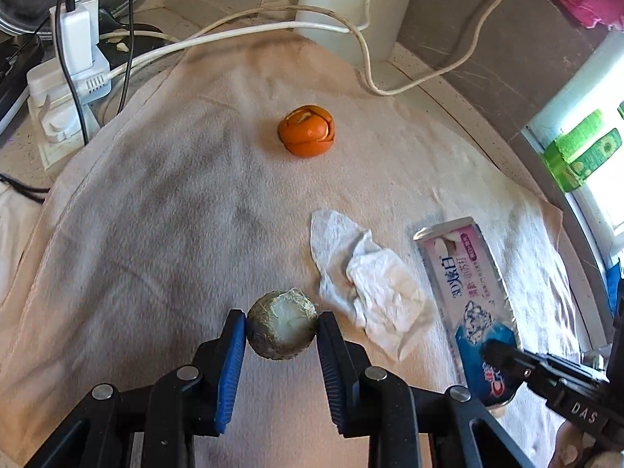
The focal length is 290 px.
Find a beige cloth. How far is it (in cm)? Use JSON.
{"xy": [167, 242], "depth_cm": 17.0}
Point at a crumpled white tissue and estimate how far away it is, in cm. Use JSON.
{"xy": [366, 278], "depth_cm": 19.0}
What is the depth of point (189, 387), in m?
0.069
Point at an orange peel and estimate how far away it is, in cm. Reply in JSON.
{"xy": [307, 130], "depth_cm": 21.6}
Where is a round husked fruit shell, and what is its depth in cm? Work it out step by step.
Pixel: (282, 331)
Endpoints: (282, 291), (282, 360)
Size in pixels = 360 - 291 = 69 px
Real size ≈ 2.8 cm
Distance = focal length × real size / size in pixels = 290 × 2.8 / 69 = 11.8 cm
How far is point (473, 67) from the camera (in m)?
0.327
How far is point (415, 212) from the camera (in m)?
0.255
